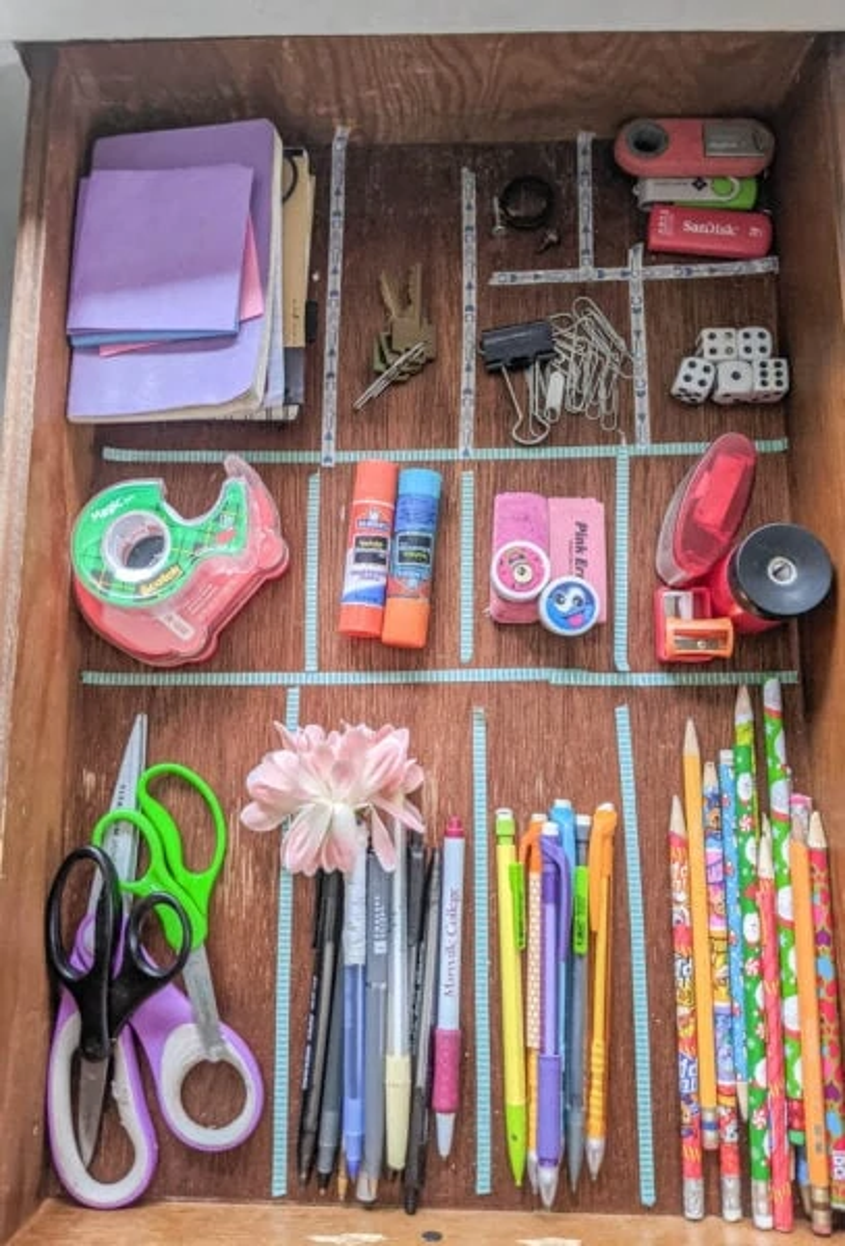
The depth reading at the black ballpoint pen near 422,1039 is 69.5 cm.
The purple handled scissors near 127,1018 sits 68.7 cm from the camera.
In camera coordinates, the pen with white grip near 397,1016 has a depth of 69.3 cm.
